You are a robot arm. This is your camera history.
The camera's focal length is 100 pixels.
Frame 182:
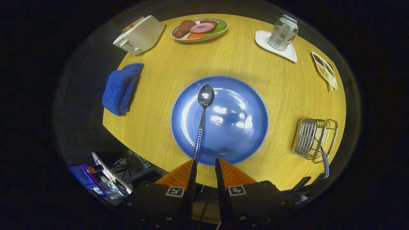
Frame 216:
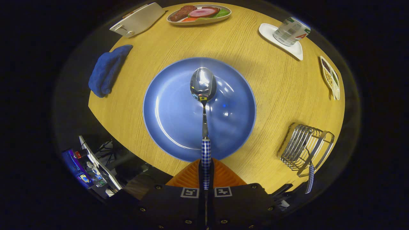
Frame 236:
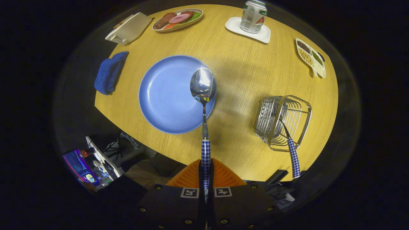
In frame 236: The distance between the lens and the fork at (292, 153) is 0.120 metres.
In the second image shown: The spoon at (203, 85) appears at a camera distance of 0.144 metres.
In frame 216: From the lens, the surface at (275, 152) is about 0.188 metres away.
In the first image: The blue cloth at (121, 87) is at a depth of 0.219 metres.
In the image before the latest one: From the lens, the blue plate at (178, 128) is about 0.200 metres away.
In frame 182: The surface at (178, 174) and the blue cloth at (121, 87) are 0.309 metres apart.
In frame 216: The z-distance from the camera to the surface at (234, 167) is 0.204 metres.
